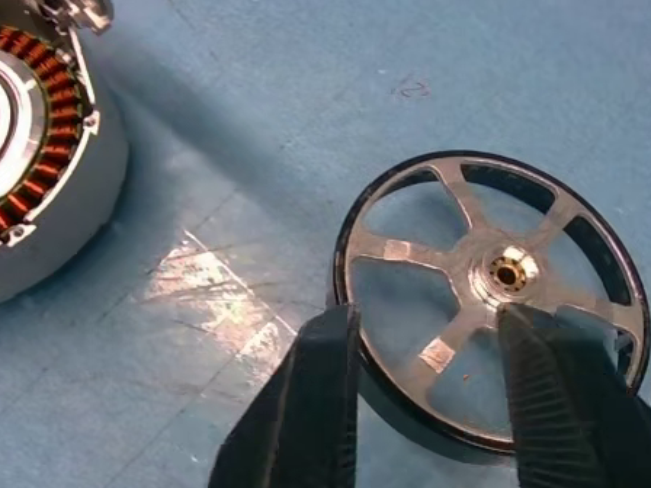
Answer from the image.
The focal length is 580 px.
Checking: how far is the spot at pixel (208, 337) from my camera right now?
[1] 7.9 centimeters
[2] 17.1 centimeters
[3] 3.6 centimeters
[4] 37.1 centimeters
Answer:
2
Give the 3D distance separating the spot at pixel (208, 337) and the spot at pixel (366, 163).
[1] 8.0 centimeters
[2] 5.4 centimeters
Answer:
1
Please tell me whether the spot at pixel (77, 102) or the spot at pixel (403, 114) is farther from the camera.
[1] the spot at pixel (77, 102)
[2] the spot at pixel (403, 114)
Answer:
2
Depth to the spot at pixel (366, 163), please.
[1] 10.0 centimeters
[2] 80.7 centimeters
[3] 40.2 centimeters
[4] 20.0 centimeters
Answer:
4
Let me know the depth of the spot at pixel (225, 267).
[1] 17.8 centimeters
[2] 36.4 centimeters
Answer:
1
What depth does the camera see the spot at pixel (486, 179) at?
[1] 35.2 centimeters
[2] 4.4 centimeters
[3] 8.8 centimeters
[4] 17.6 centimeters
Answer:
4
Measure the straight-line distance from the spot at pixel (225, 267) to the spot at pixel (403, 114).
[1] 2.2 centimeters
[2] 8.7 centimeters
[3] 17.1 centimeters
[4] 4.4 centimeters
Answer:
2
Has the spot at pixel (137, 381) got more than 41 centimeters of space between it and the camera?
[1] No
[2] Yes
Answer:
1
